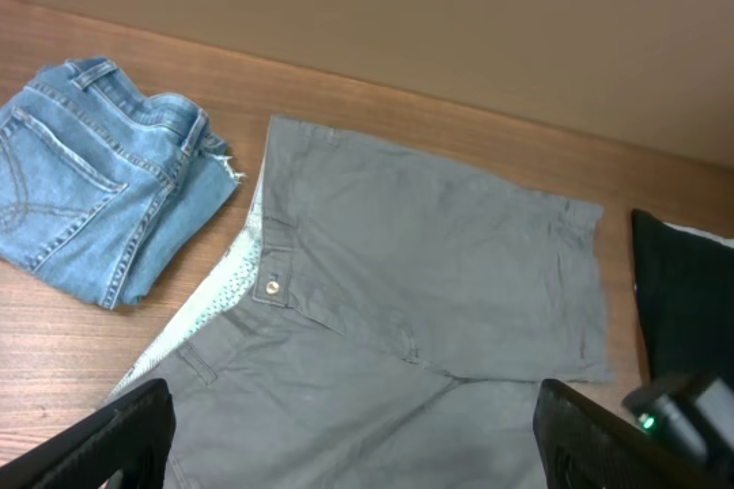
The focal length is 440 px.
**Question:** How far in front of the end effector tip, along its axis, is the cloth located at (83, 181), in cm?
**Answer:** About 34.6 centimeters

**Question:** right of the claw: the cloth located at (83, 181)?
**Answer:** No

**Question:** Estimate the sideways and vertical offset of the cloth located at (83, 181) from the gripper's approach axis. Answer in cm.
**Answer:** Left 27.3 centimeters; down 6.2 centimeters

